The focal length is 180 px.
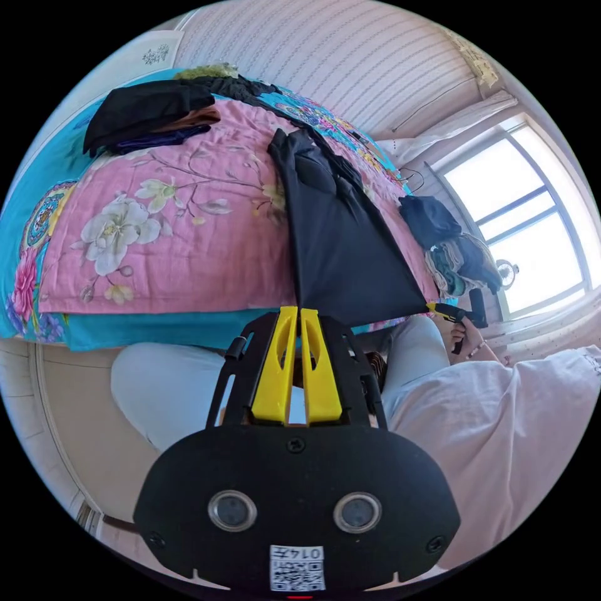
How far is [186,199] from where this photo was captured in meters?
0.242

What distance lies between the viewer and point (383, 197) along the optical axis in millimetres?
771

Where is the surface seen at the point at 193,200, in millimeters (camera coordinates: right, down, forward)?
(-198, -193, 249)

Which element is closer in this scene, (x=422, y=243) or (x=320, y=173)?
(x=320, y=173)

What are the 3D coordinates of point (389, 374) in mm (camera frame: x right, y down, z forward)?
(258, 202, 464)

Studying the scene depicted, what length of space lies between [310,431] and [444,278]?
3.540 feet

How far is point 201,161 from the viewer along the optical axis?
26.9 centimetres

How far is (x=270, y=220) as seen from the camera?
1.087 feet

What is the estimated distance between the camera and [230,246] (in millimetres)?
276

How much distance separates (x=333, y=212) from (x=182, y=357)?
46.7 centimetres

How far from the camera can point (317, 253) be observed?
1.187ft

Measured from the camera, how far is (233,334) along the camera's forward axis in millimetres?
297

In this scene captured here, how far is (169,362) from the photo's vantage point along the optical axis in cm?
23.6

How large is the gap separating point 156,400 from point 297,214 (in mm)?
436

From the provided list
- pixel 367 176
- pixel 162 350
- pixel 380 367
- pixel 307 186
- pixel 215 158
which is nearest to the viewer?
pixel 162 350

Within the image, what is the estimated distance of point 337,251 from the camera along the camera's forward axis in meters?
0.392

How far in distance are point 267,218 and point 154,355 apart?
1.083 feet

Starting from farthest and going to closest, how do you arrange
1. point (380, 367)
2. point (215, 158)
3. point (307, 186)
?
point (380, 367) > point (307, 186) > point (215, 158)

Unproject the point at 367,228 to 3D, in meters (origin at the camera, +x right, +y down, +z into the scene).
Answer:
(0.192, -0.229, 0.471)

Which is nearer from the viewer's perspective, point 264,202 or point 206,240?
point 206,240

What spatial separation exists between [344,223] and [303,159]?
239 mm

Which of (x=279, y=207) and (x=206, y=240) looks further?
(x=279, y=207)

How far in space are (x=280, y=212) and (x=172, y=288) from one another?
0.857ft
